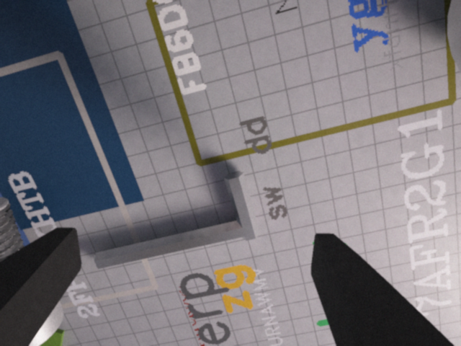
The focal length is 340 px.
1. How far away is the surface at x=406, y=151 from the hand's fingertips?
My estimate: 9.0 cm.
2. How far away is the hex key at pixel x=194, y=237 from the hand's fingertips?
My estimate: 2.9 cm.
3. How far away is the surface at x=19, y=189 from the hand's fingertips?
My estimate: 8.5 cm.
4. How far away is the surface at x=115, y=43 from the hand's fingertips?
My estimate: 7.8 cm.
